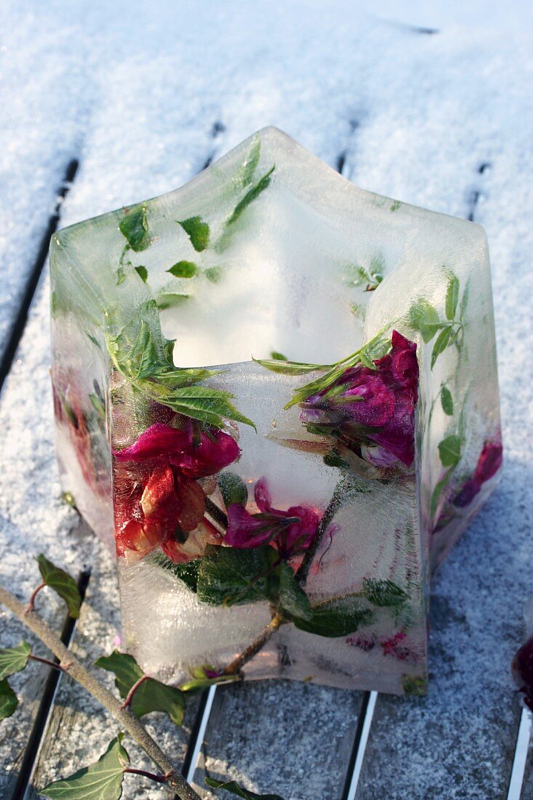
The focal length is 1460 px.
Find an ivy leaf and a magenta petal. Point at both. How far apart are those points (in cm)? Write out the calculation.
Ivy leaf: at (145, 690), depth ≈ 53.9 cm
Magenta petal: at (153, 443), depth ≈ 47.3 cm
Offset in the image plane ≈ 9.4 cm
Depth offset = 53.9 - 47.3 = 6.6 cm
Total distance = √(offset in the image plane² + depth offset²) = √(9.4² + 6.6²) = 11.5 cm
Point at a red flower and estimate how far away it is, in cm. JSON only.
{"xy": [168, 489], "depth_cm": 47.9}
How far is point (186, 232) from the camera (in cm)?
52.7
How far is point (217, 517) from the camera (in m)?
0.496
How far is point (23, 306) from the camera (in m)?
0.683
